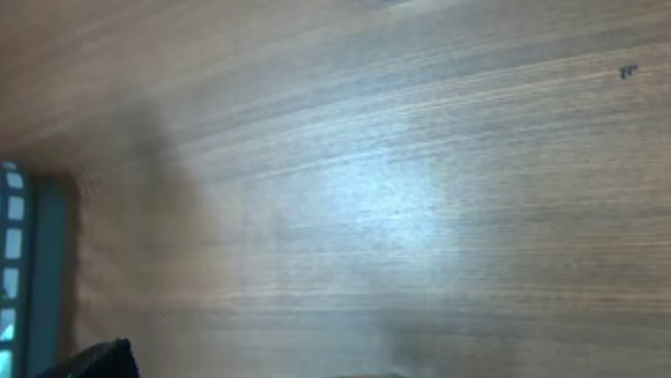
From the camera, how far is point (37, 148)? Use centimeters.
around 77.3 cm
From the camera, how far is point (357, 5)? Use centimeters.
around 50.2 cm
From the camera, how far is point (563, 321)? Use centimeters.
around 37.2 cm
From the camera, how far is point (665, 242)? Use centimeters.
around 33.8 cm
From the camera, how far is point (158, 95)? Use centimeters.
around 64.8 cm
